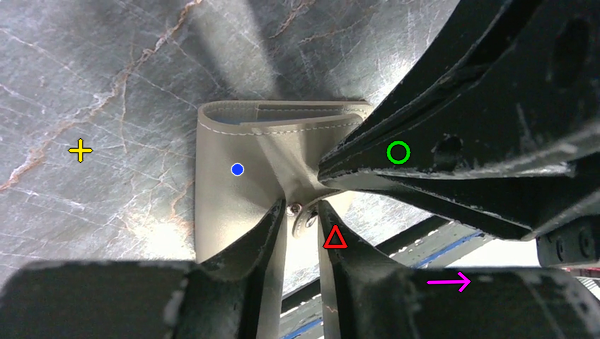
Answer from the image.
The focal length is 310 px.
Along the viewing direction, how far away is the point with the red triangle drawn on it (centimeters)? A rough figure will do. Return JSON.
{"value_cm": 10}
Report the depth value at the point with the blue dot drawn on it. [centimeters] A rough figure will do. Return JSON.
{"value_cm": 12}
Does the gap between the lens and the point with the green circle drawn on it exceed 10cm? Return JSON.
{"value": false}
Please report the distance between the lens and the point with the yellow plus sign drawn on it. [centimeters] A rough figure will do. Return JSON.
{"value_cm": 11}
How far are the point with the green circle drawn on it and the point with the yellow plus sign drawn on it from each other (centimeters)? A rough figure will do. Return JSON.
{"value_cm": 11}
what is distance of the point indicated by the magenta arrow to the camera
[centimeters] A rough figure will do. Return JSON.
{"value_cm": 3}
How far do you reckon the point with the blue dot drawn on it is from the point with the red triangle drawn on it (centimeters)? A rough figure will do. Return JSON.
{"value_cm": 5}
